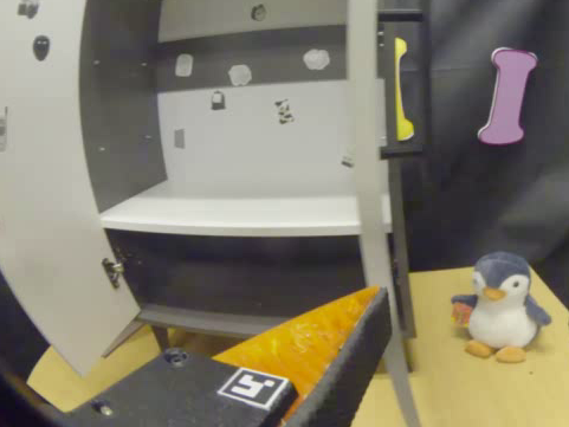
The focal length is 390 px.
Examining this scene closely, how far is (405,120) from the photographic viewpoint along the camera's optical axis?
862 mm

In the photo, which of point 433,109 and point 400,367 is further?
point 433,109

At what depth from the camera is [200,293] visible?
75.9cm

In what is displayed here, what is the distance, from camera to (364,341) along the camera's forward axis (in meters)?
0.124

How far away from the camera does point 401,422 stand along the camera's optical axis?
0.495m

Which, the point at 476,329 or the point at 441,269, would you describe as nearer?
the point at 476,329

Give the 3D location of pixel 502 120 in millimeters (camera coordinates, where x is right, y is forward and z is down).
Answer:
(545, 817, -268)

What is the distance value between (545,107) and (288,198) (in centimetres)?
72.7

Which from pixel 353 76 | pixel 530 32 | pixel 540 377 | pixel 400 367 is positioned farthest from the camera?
pixel 530 32

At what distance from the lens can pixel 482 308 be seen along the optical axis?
1.877 ft

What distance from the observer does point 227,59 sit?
0.701 m

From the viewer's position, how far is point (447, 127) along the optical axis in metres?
0.860

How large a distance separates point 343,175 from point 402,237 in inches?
11.01

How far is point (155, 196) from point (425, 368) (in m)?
0.590

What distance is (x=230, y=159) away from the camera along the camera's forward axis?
77.1 centimetres

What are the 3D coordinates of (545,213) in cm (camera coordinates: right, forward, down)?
(71.2, 87.2, 2.3)

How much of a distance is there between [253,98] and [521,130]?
681 mm

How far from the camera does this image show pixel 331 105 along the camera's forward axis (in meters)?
0.681

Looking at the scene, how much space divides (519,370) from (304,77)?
2.343 ft

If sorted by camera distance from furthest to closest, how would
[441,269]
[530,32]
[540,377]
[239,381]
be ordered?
[441,269], [530,32], [540,377], [239,381]

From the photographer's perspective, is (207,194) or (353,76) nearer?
(353,76)

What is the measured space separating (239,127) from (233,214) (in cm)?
24.6

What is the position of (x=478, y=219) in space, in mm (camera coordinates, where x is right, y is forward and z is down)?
(526, 945, 29)
